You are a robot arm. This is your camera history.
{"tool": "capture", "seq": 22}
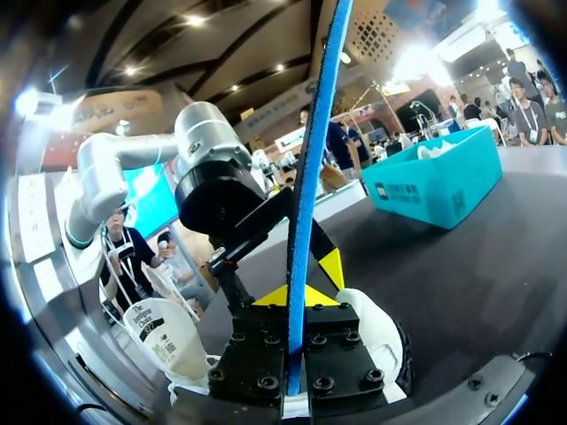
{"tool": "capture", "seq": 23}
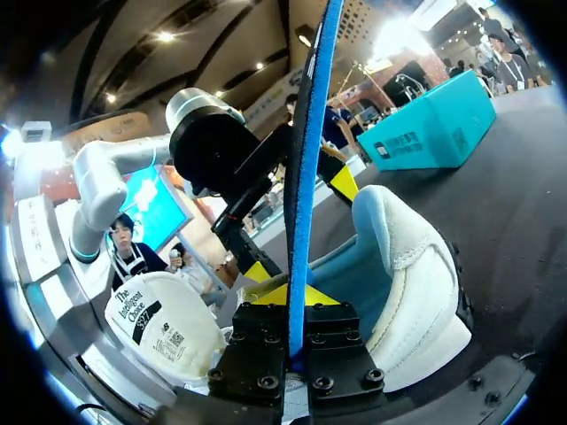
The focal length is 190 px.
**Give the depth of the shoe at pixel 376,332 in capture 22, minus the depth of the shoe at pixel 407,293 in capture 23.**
0.03 m

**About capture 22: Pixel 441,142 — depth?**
Approx. 0.44 m

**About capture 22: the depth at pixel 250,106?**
Approx. 6.08 m

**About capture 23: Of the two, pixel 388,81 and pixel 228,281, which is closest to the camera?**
Pixel 228,281

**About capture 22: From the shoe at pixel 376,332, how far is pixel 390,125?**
Approx. 6.82 m

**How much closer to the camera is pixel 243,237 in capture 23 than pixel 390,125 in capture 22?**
5.04 m

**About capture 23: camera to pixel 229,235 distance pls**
Approx. 0.17 m

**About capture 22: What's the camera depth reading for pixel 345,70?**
Approx. 4.86 m

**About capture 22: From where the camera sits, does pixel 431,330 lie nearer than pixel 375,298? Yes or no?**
Yes

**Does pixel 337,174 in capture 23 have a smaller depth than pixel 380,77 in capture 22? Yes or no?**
Yes

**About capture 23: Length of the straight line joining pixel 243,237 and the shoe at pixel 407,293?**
Approx. 0.14 m

